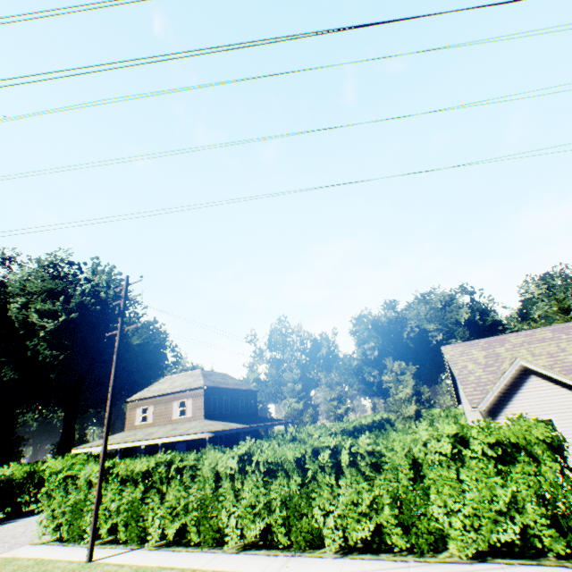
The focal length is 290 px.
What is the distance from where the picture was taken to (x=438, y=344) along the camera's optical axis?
196 ft

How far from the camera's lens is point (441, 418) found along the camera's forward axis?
43.7m

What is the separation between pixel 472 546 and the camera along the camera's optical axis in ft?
24.5

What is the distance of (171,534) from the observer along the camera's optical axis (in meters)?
11.4

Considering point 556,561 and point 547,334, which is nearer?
point 556,561

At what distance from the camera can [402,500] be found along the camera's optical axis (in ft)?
28.9

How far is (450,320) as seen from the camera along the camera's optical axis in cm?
6309

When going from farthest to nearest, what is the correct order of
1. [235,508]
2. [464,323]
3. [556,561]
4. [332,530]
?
1. [464,323]
2. [235,508]
3. [332,530]
4. [556,561]

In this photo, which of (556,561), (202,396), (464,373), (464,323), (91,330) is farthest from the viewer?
(464,323)

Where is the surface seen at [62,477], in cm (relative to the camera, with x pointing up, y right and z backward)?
(-983, -1149, -1467)

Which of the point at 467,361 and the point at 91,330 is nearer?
the point at 467,361

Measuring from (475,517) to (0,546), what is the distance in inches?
841

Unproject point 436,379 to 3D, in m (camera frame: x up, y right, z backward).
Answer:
(-21.59, 34.82, -66.12)

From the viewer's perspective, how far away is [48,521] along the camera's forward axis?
14.0 m

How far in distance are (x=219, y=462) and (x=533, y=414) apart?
54.2ft

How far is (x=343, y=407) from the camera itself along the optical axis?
46500mm

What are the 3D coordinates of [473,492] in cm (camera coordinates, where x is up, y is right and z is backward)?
(-572, 518, -791)

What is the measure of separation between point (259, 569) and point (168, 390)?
2410cm

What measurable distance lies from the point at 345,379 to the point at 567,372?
4708 cm

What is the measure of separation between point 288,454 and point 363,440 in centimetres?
285

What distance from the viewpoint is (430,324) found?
62.7 meters

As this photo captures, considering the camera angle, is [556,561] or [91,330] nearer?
[556,561]

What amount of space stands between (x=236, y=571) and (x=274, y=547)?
80.2 inches
